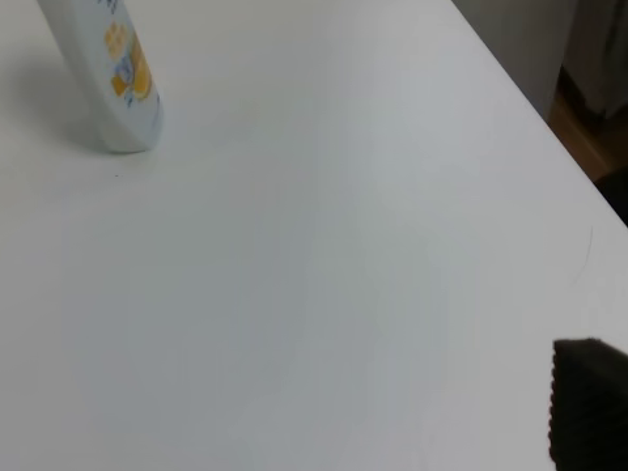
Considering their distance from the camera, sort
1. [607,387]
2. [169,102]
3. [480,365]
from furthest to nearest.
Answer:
[169,102] > [480,365] > [607,387]

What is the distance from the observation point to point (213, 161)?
1.361 ft

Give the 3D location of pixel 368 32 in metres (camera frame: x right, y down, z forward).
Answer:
(0.032, -0.121, 0.474)

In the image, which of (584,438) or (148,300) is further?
(148,300)

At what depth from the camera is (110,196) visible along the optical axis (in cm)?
40.5

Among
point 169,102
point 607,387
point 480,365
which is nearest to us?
point 607,387

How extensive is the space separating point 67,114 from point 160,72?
0.059 m

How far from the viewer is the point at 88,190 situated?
409 millimetres

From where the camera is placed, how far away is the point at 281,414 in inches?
12.47

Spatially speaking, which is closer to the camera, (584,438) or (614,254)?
(584,438)

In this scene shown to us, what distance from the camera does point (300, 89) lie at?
44.6 cm

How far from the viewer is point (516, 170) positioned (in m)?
0.391

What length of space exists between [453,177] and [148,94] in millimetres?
161

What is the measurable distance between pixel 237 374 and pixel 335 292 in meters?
0.058

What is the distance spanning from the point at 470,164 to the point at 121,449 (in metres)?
0.214

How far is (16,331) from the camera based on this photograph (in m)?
0.355

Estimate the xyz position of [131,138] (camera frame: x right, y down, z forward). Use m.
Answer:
(-0.095, -0.050, 0.410)

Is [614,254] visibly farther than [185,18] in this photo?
No

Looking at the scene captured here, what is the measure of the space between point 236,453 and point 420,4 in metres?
0.304

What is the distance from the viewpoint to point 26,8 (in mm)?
520

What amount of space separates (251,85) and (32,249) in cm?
15.3

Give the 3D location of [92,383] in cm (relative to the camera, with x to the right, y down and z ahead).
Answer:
(-9.4, 6.3, 33.4)

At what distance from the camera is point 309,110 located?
0.434 metres
